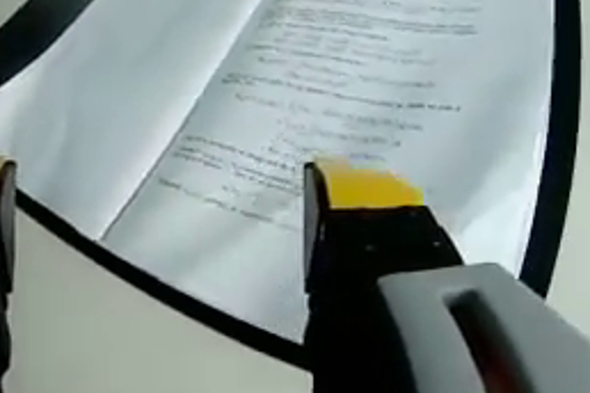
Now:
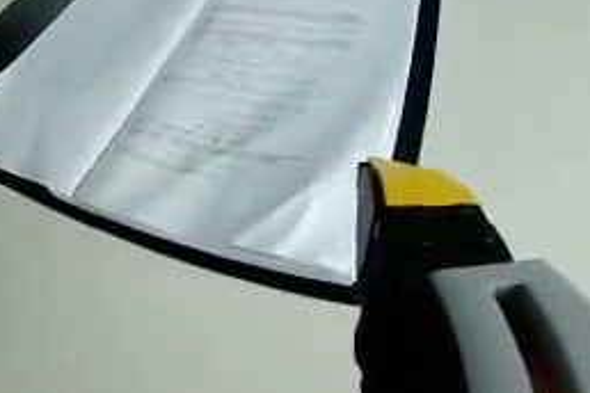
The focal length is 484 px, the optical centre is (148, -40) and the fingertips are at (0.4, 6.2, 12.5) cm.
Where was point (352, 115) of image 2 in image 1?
[486, 130]
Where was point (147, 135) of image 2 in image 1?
[201, 163]
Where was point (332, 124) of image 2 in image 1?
[460, 143]
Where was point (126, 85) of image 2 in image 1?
[181, 82]
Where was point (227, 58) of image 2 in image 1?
[310, 49]
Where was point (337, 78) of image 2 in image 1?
[461, 77]
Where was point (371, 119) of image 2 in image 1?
[512, 133]
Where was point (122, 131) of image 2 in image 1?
[168, 153]
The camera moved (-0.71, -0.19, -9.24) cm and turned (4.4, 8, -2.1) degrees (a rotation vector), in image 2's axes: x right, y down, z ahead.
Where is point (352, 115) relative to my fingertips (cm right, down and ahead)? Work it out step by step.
Same point in image 1: (486, 130)
Lens distortion: too large to triangulate
Depth ≈ 26.1 cm
Right of the camera ≈ 12.2 cm
Down from the camera ≈ 9.3 cm
From the fingertips = (right, down, depth) − fingertips = (12.2, 9.3, 26.1) − (0.4, 6.2, 12.5) = (11.8, 3.1, 13.6) cm
Between the fingers? no
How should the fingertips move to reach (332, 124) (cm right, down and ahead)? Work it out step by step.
Same point in image 1: (460, 143)
Lens distortion: too large to triangulate
Depth ≈ 26.2 cm
Right of the camera ≈ 11.0 cm
Down from the camera ≈ 9.8 cm
From the fingertips = (right, down, depth) − fingertips = (11.0, 9.8, 26.2) − (0.4, 6.2, 12.5) = (10.6, 3.6, 13.7) cm
Between the fingers? no
